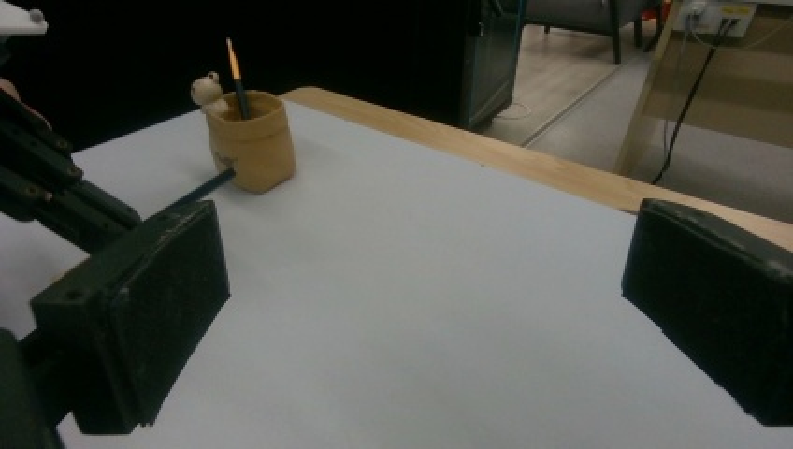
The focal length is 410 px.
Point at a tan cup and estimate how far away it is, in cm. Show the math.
Position in the image: (251, 146)
Edges: (212, 148), (290, 136)
Span in the image = sqrt((290 - 212)^2 + (148 - 136)^2) = 79 px
Actual span: about 7.3 cm
Distance = focal length * actual span / span in the image = 410 * 7.3 / 79 = 37.9 cm
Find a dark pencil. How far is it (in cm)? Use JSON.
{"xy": [238, 77], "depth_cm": 39.9}
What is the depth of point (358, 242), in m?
0.34
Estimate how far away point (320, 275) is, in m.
0.31
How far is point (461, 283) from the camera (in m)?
0.30
